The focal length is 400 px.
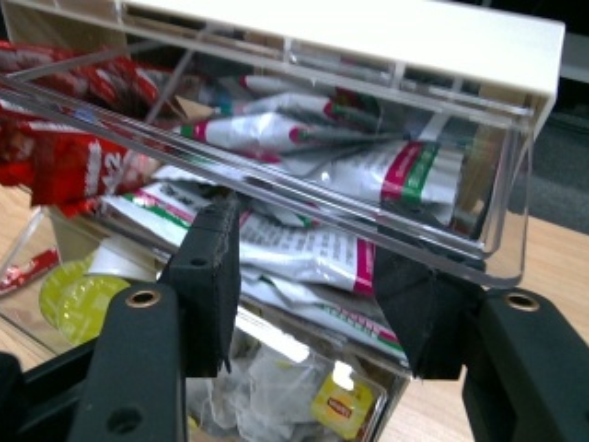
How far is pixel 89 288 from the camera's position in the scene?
25.9cm

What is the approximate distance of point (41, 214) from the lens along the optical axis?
0.899ft

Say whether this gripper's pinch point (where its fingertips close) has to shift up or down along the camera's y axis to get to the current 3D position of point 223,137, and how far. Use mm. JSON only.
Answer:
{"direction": "up", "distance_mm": 40}

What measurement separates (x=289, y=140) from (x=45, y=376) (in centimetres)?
10.3

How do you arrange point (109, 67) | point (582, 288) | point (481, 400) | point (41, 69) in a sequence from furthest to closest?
point (582, 288), point (41, 69), point (109, 67), point (481, 400)

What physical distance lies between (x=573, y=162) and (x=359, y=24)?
173.7 centimetres

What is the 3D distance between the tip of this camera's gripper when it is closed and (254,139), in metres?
0.055

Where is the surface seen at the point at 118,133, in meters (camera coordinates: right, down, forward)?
(-0.058, -0.029, 0.130)

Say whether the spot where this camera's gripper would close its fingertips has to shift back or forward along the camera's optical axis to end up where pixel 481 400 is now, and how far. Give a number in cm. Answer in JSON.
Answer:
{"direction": "back", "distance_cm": 4.3}

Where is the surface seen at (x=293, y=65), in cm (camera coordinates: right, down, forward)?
(0.0, -6.1, 15.7)

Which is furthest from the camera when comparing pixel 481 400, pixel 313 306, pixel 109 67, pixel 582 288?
pixel 582 288

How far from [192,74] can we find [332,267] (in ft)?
0.348

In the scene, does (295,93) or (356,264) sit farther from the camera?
(295,93)

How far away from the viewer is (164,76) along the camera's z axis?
0.529 ft

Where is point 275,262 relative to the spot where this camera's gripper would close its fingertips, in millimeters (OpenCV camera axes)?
(-10, 7, 22)

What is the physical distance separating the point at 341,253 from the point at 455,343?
66mm

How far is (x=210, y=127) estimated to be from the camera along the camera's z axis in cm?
16.2

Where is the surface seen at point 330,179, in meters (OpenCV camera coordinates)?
(0.013, -0.015, 0.149)

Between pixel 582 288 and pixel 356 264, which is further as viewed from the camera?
pixel 582 288

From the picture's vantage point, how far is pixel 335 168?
14.8 centimetres

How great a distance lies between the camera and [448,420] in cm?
29.7

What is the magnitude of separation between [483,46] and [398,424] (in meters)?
0.257

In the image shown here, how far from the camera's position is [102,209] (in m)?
0.155

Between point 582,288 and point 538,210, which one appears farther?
point 538,210

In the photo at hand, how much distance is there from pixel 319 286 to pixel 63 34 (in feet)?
0.667

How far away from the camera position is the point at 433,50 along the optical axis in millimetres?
141

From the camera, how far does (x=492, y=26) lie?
0.157 meters
